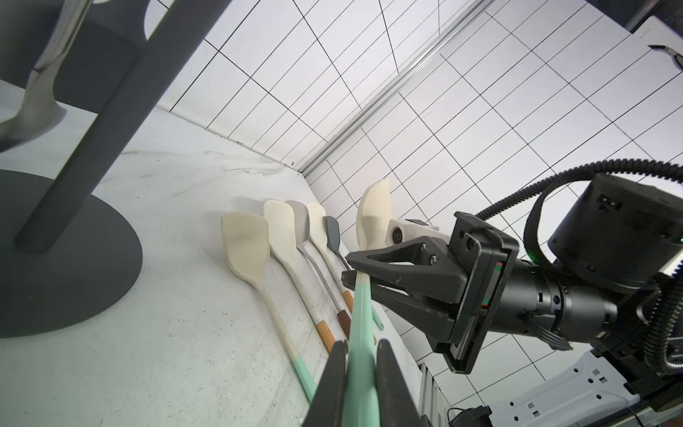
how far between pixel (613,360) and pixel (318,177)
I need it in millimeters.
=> roughly 801 mm
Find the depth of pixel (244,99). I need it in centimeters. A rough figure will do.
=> roughly 54 cm
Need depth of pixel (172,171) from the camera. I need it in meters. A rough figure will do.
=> roughly 0.35 m
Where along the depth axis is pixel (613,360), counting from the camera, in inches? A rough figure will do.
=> roughly 7 in
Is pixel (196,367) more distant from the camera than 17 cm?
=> yes
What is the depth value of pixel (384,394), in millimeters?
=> roughly 65 mm
